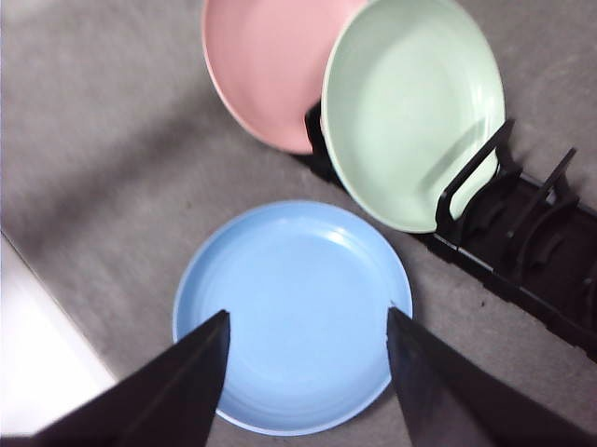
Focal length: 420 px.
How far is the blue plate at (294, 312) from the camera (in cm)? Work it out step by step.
True span ≈ 20.2 cm
Edges: (237, 216), (355, 416)
Span in the image = √((355 - 237)² + (416 - 216)²) = 232 px
Depth = focal length · true span / span in the image = 420 · 20.2 / 232 = 36.6 cm
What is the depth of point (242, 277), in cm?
39.0
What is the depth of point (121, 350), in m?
0.37
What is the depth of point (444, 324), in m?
0.35
